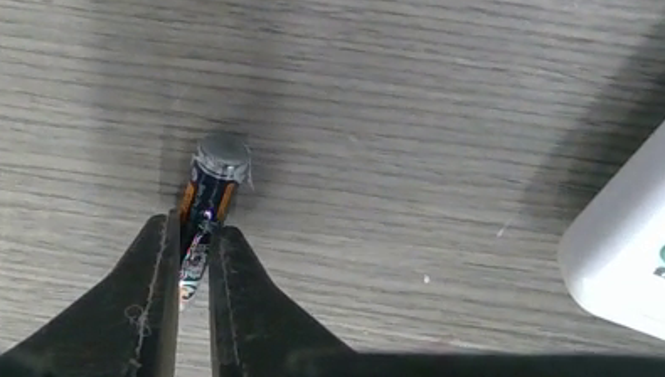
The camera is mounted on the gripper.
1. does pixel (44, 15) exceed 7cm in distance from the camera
yes
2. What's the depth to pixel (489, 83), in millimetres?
137mm
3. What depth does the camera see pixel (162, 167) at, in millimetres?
145mm
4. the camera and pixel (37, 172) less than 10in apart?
yes
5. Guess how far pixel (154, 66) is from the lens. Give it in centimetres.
13.1cm
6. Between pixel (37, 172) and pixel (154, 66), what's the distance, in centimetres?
3.7cm
